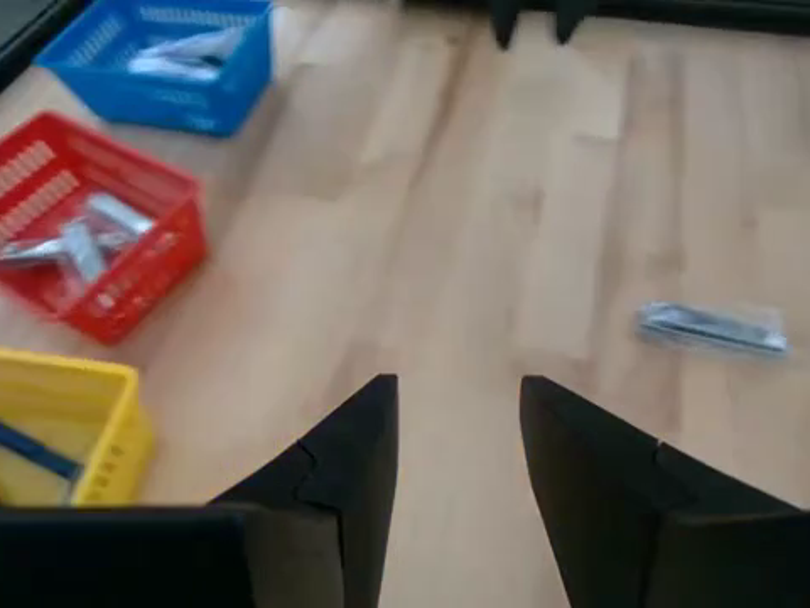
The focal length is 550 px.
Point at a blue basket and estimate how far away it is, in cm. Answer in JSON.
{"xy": [122, 26], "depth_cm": 46.1}
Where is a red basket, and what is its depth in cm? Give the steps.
Position in the image: (9, 196)
Opposite edges: (12, 294), (113, 142)
Size in the image = sqrt((113 - 12)**2 + (294 - 142)**2) = 182 px
True size ~ 11.6 cm
Distance = focal length * true size / size in the image = 550 * 11.6 / 182 = 35.1 cm
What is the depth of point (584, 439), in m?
0.075
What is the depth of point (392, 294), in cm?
34.1
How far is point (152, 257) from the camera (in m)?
0.317
